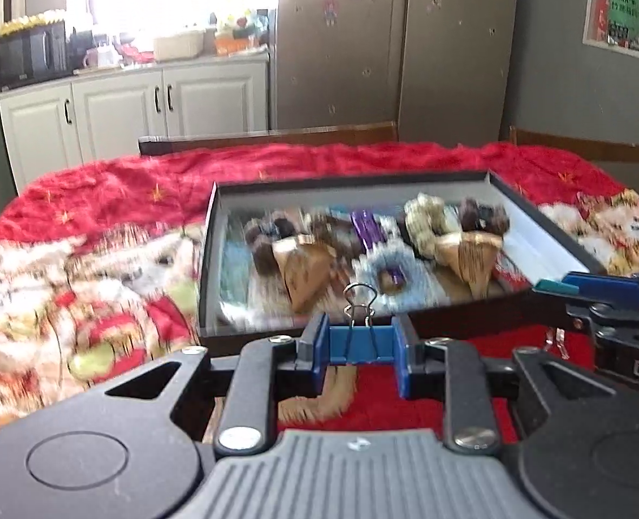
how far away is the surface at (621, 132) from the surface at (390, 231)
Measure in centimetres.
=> roughly 111.8cm
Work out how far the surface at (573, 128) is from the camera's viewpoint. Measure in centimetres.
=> roughly 115.1cm
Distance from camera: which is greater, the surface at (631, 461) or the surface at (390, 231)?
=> the surface at (390, 231)
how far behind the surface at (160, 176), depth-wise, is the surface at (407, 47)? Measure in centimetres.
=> roughly 76.2cm
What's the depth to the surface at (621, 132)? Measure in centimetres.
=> roughly 94.4cm
